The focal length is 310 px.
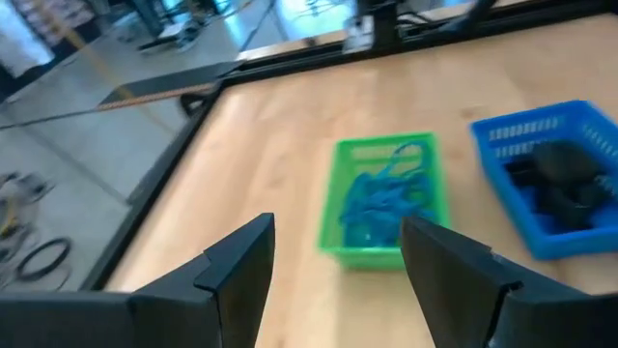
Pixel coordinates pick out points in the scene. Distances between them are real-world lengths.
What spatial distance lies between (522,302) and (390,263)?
243mm

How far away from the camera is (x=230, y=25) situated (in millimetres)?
3953

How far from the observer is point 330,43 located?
0.67 metres

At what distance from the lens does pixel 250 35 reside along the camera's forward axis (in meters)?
3.48

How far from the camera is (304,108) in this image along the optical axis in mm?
555

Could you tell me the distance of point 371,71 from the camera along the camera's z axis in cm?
58.1

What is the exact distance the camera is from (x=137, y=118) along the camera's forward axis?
9.703ft

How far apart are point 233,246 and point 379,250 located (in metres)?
0.21

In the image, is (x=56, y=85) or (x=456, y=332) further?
(x=56, y=85)

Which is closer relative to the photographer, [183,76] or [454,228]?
[454,228]

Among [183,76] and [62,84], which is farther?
[62,84]

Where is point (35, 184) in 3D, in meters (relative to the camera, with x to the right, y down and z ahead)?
(-2.348, 0.060, 2.633)

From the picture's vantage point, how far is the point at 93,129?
309.9 centimetres

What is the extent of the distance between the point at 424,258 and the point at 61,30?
626.7 cm

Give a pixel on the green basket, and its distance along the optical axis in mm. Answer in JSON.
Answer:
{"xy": [387, 197], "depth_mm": 321}

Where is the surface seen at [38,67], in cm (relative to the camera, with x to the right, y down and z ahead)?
(-390.0, -156.7, 442.3)

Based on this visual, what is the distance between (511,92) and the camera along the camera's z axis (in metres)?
0.43

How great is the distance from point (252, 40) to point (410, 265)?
11.980 ft
